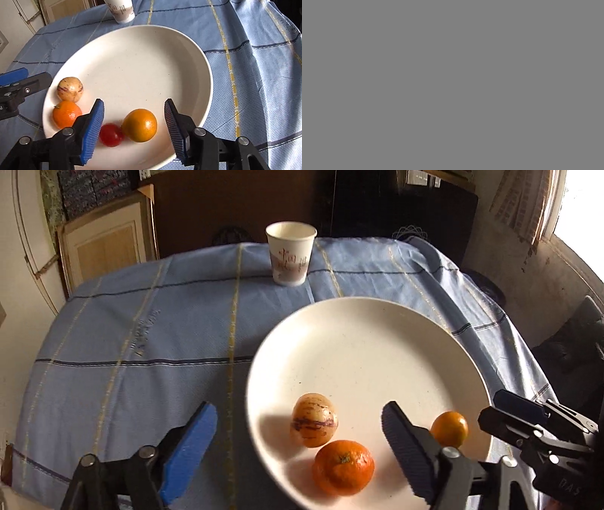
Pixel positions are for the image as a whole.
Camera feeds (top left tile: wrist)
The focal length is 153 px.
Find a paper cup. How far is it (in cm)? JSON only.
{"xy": [119, 3], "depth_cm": 34.2}
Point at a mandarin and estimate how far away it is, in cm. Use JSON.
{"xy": [66, 114], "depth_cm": 18.1}
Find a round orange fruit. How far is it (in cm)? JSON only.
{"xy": [139, 125], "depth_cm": 14.5}
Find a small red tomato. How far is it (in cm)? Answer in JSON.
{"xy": [111, 134], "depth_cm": 15.5}
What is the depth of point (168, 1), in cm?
39.0
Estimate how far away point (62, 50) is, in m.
0.392
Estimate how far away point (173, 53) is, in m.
0.238
